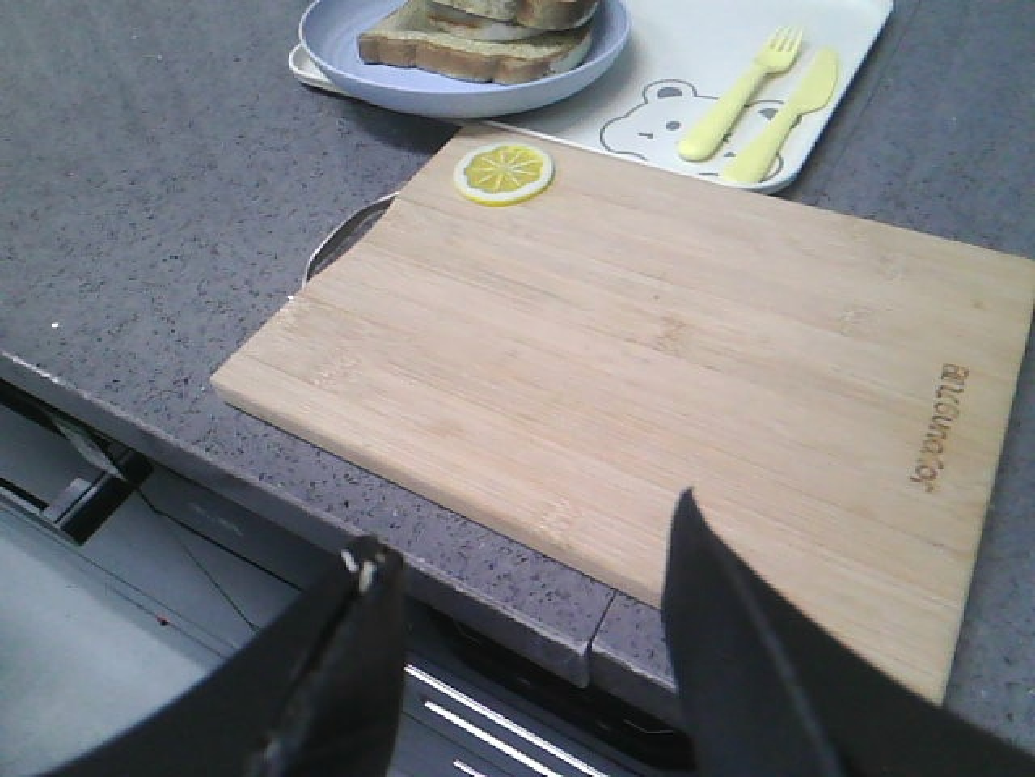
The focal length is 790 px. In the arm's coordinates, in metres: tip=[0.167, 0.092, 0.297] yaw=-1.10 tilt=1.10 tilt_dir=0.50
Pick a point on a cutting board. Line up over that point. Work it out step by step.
Cutting board: at (647, 340)
Going straight down, the gripper lands: below the picture
Gap right in the picture ≈ 0.046 m
Gap up in the picture ≈ 0.209 m
Picture right, in the arm's axes = (cos(yaw), sin(yaw)) = (cos(-1.10), sin(-1.10)) = (0.454, -0.891)
Picture up, in the arm's axes = (-sin(yaw), cos(yaw)) = (0.891, 0.454)
Move = gap right × picture right + gap up × picture up = 0.046 × (0.454, -0.891) + 0.209 × (0.891, 0.454) = (0.207, 0.054) m
Goal = tip + move = (0.167, 0.092) + (0.207, 0.054) = (0.374, 0.146) m
Distance to move = √(0.207² + 0.054²) = 0.214 m
Lined up before the move (within 0.02 m)? 0.214 ≥ 0.02, so no
